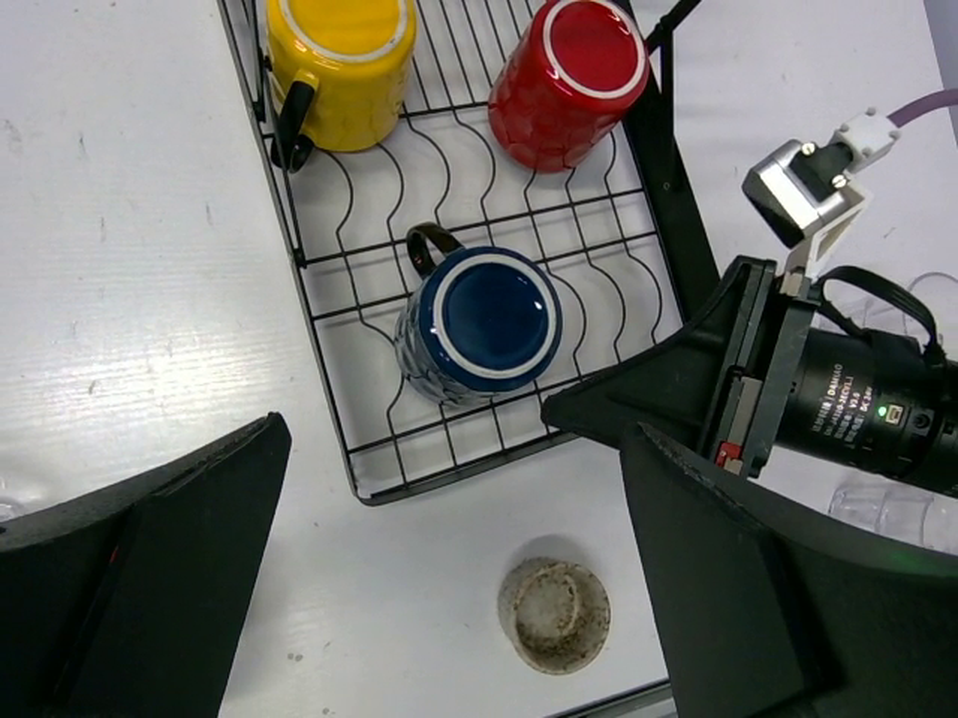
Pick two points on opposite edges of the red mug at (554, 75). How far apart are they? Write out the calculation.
Actual span: about 8.1 cm
Edges: (514, 52), (623, 115)
Span in pixels = sqrt((623 - 514)^2 + (115 - 52)^2) = 126 px
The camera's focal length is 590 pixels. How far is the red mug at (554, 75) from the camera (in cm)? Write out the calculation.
Depth = focal length * actual span / span in pixels = 590 * 8.1 / 126 = 37.9 cm
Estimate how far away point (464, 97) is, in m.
0.44
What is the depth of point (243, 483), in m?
0.12
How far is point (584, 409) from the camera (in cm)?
28.7
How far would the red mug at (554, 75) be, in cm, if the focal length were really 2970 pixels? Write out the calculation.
Depth = focal length * actual span / span in pixels = 2970 * 8.1 / 126 = 190.9 cm
